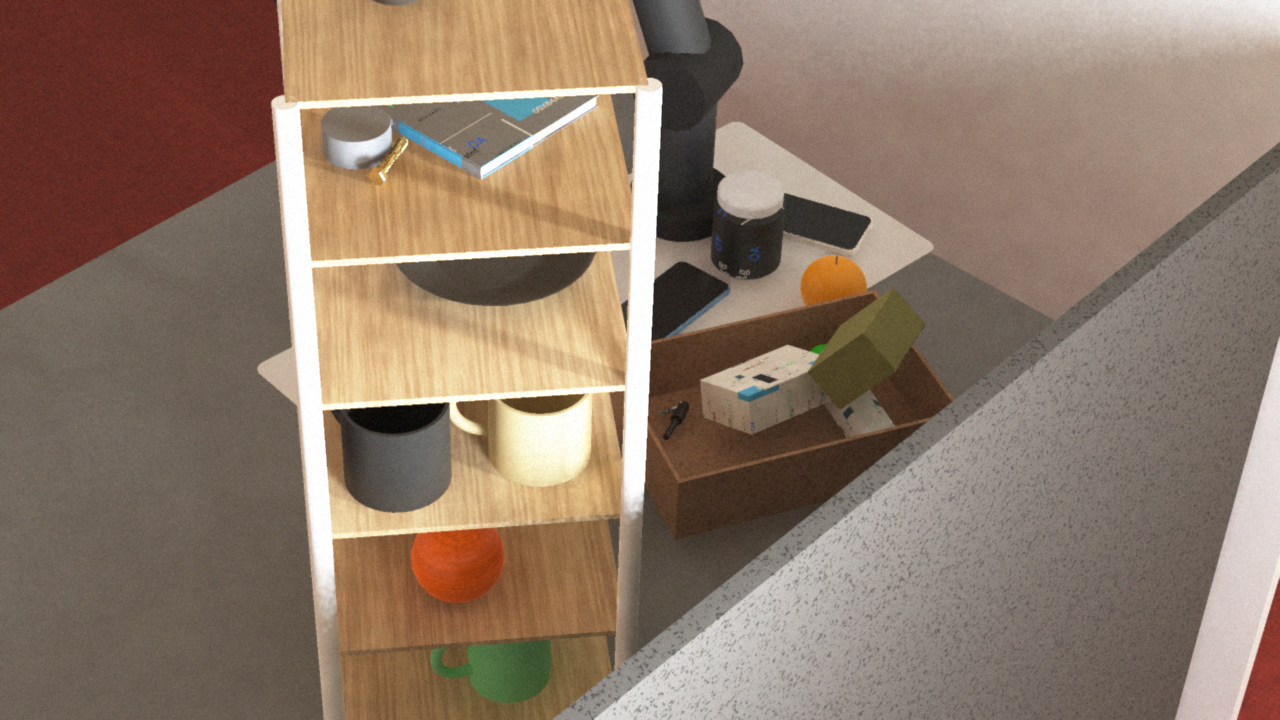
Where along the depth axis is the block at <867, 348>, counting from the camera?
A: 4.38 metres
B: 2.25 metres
B: 2.25 metres
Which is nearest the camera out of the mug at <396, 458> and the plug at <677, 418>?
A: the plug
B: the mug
B: the mug
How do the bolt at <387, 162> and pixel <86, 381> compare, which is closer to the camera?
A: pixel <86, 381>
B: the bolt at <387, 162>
B: the bolt at <387, 162>
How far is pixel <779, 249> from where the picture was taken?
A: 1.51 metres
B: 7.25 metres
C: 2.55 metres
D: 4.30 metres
C: 2.55 metres
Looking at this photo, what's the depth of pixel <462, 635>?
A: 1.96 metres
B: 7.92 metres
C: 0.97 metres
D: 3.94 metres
A: 1.96 metres
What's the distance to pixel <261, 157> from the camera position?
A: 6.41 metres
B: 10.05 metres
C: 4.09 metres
C: 4.09 metres
